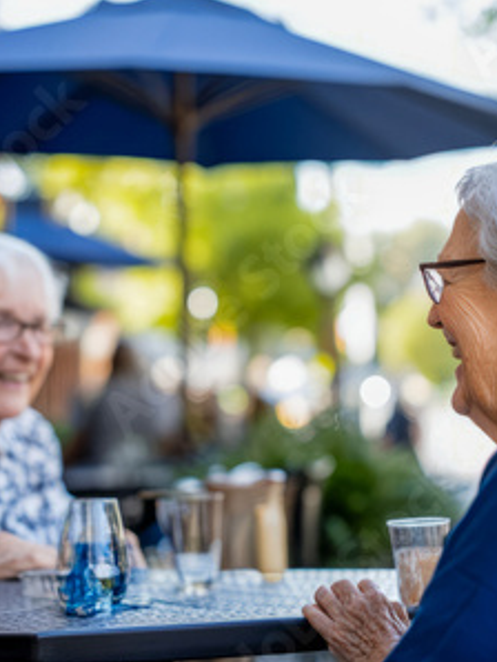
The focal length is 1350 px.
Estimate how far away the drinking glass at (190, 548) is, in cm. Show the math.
Endpoints: (190, 491), (187, 595)
Real span ≈ 21.4 cm
Span in the image = sqrt((190 - 187)^2 + (595 - 491)^2) = 104 px
Distance = focal length * real span / span in the image = 1350 * 21.4 / 104 = 277.8 cm
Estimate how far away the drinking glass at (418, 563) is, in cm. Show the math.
Endpoints: (411, 517), (411, 609)
Real span ≈ 17.0 cm
Span in the image = 609 - 517 = 92 px
Distance = focal length * real span / span in the image = 1350 * 17.0 / 92 = 249.5 cm
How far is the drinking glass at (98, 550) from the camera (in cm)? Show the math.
Endpoints: (93, 498), (93, 616)
Real span ≈ 21.6 cm
Span in the image = 616 - 498 = 118 px
Distance = focal length * real span / span in the image = 1350 * 21.6 / 118 = 247.1 cm
